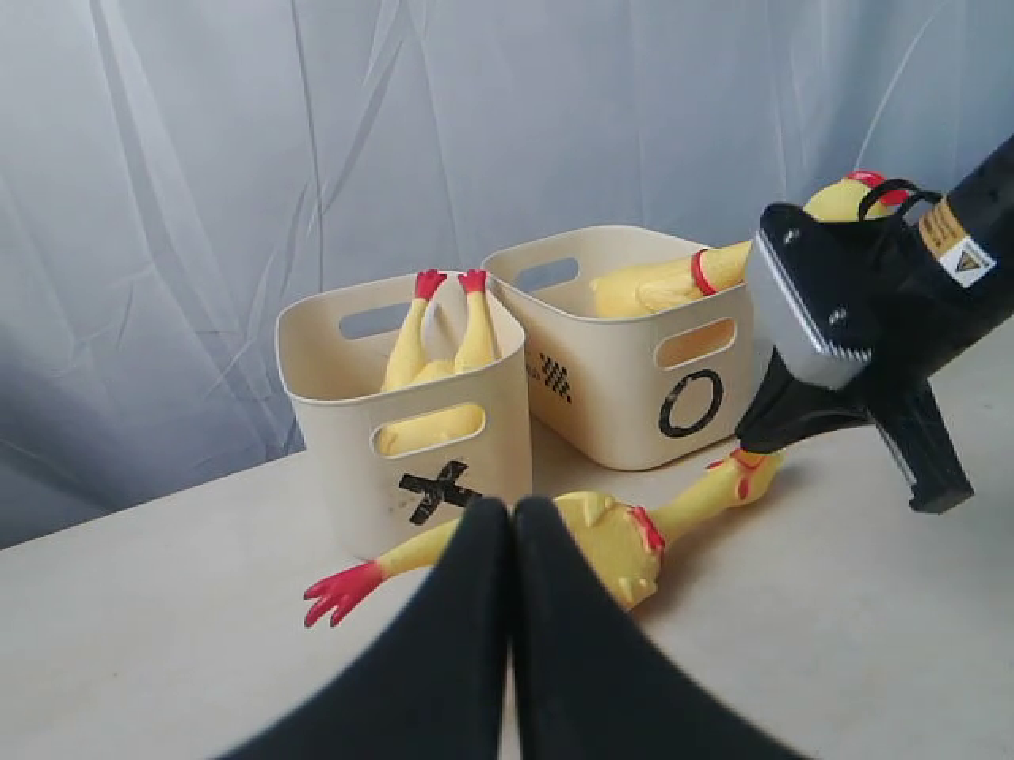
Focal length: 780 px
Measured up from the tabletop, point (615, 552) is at 4.6 centimetres.
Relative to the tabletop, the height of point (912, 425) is 18.2 centimetres.
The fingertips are 28.9 centimetres off the tabletop.
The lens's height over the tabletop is 36.6 centimetres.
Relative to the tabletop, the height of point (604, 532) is 5.5 centimetres.
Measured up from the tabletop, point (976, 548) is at 0.0 centimetres.
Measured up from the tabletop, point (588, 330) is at 13.6 centimetres.
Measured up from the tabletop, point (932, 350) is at 20.8 centimetres.
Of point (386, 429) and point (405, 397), point (405, 397) is higher.
